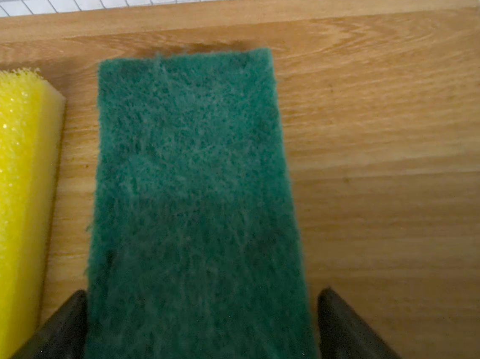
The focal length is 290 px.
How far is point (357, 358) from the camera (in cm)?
7.1
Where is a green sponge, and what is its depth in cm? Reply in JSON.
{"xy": [199, 315], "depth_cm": 8.5}
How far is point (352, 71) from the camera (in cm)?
13.0
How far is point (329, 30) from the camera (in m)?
0.138
